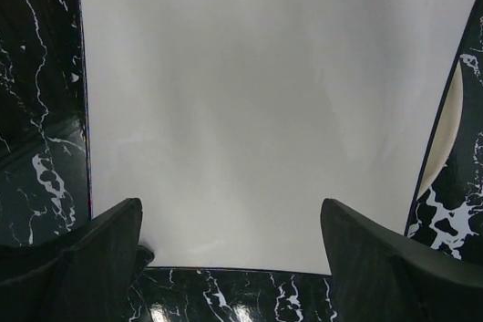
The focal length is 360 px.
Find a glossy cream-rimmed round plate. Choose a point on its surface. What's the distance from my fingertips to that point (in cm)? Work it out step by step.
Where the fingertips would meet: at (229, 206), depth ≈ 14.9 cm
Glossy cream-rimmed round plate: at (446, 133), depth ≈ 23.7 cm
Forward = object depth - fingertip depth = 23.7 - 14.9 = 8.8 cm
Right of the fingertips ≈ 14.4 cm
Down from the fingertips ≈ -3.7 cm
Total distance = √(forward² + right² + down²) = √(8.8² + 14.4² + (-3.7)²) = 17.3 cm
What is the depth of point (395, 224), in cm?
26.5
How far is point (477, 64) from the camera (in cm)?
22.1
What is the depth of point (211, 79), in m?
0.257
